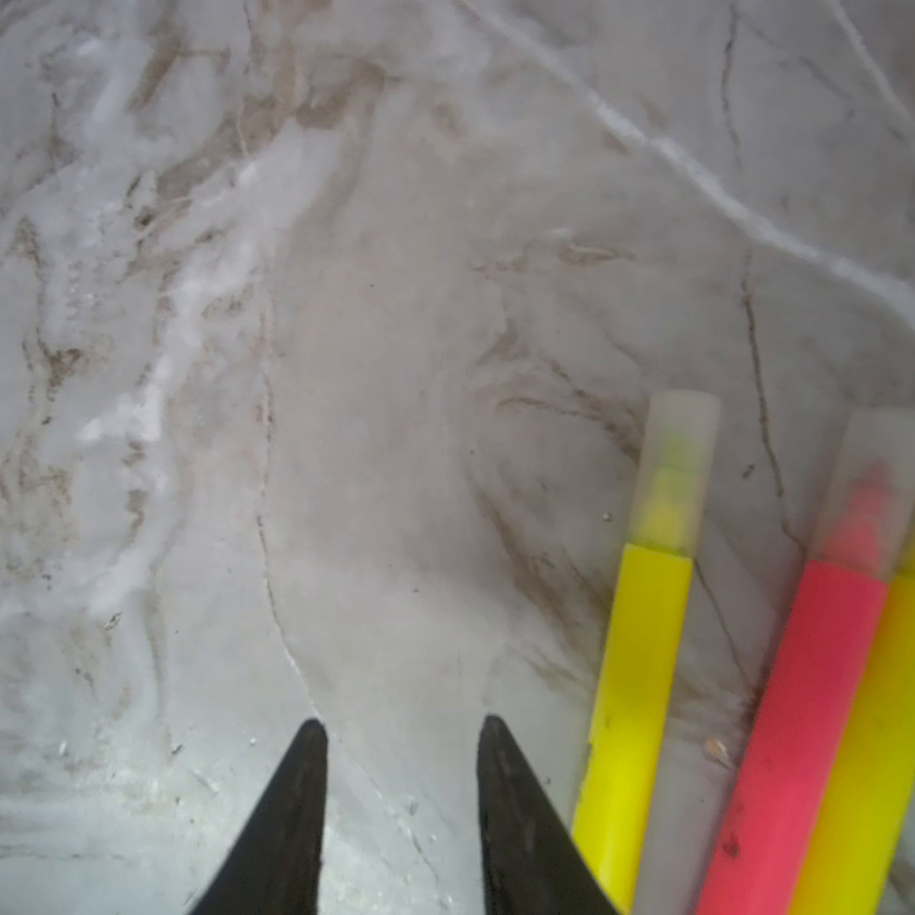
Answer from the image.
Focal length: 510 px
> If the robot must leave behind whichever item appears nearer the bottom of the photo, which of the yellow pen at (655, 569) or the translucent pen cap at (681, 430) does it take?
the translucent pen cap
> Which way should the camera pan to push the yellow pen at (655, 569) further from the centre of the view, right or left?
left
